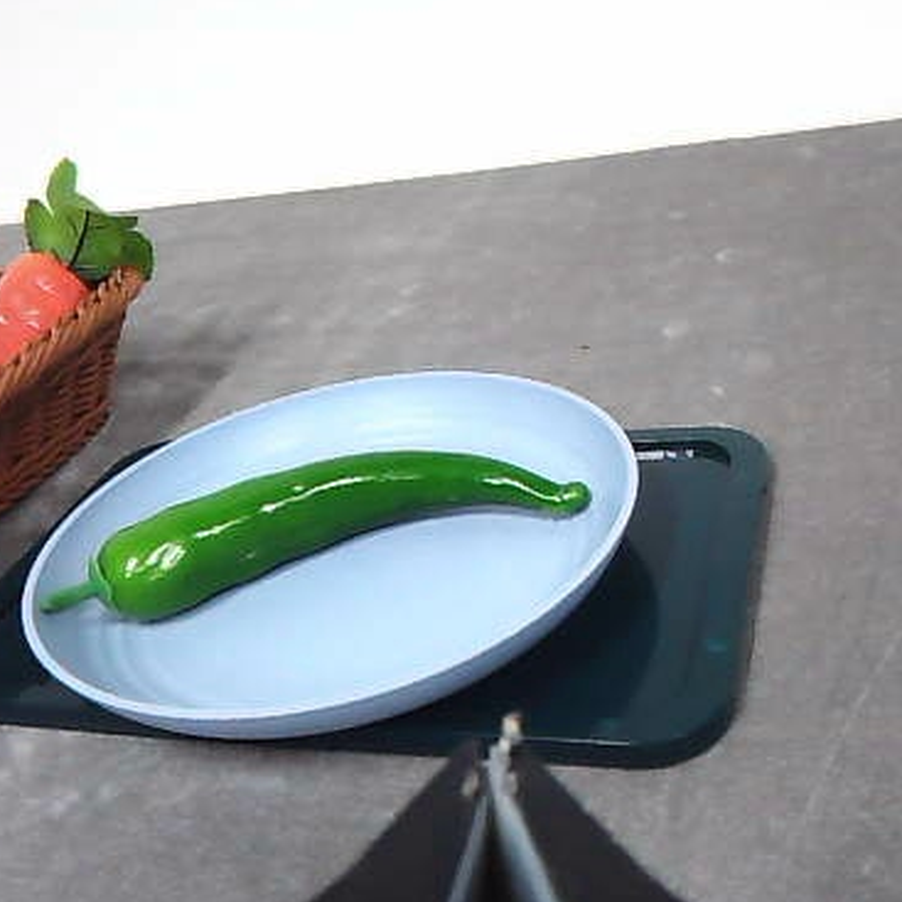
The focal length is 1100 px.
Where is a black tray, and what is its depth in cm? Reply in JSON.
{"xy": [632, 684], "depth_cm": 30.5}
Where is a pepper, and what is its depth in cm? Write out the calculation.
Location: (168, 561)
Endpoints: (86, 578), (520, 468)
Span in pixels = √((520 − 86)² + (578 − 468)²) = 448 px
Physical span ≈ 14.5 cm
Distance from the camera = focal length × physical span ÷ span in pixels = 1100 × 14.5 ÷ 448 = 35.6 cm
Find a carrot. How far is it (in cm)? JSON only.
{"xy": [82, 242], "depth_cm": 48.3}
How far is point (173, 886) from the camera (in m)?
0.283
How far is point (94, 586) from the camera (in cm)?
35.4
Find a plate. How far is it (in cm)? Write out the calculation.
Location: (382, 623)
Endpoints: (38, 656), (634, 457)
Span in pixels = √((634 − 38)² + (656 − 457)²) = 628 px
Physical span ≈ 19.0 cm
Distance from the camera = focal length × physical span ÷ span in pixels = 1100 × 19.0 ÷ 628 = 33.3 cm
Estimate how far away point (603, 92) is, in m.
0.692
